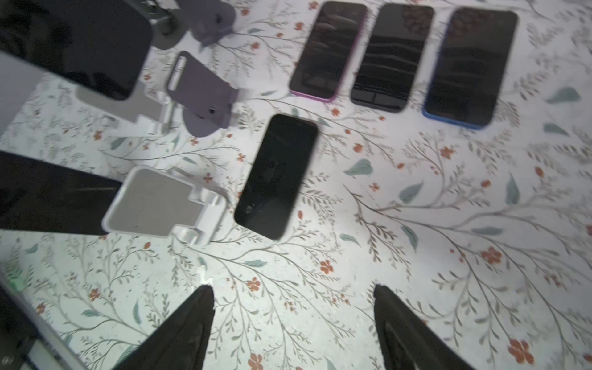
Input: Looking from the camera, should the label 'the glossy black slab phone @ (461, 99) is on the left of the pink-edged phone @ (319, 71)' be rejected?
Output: yes
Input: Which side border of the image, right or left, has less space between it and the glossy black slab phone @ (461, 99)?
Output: right
